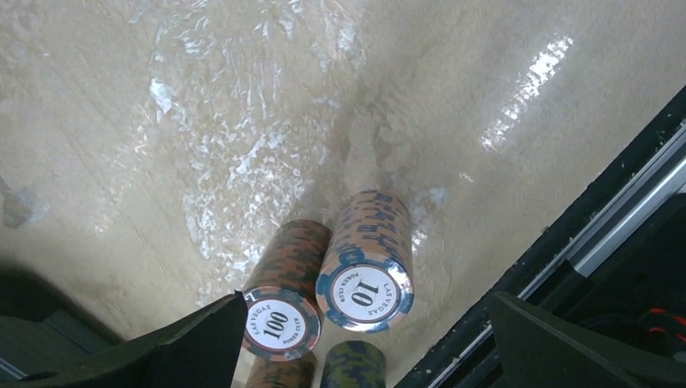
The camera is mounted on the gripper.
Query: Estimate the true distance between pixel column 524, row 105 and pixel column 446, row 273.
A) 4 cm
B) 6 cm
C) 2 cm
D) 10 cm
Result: D
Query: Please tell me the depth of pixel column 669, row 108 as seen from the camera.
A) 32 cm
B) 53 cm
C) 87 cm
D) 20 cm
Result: D
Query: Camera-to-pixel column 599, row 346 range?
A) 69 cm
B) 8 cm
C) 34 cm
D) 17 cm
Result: B
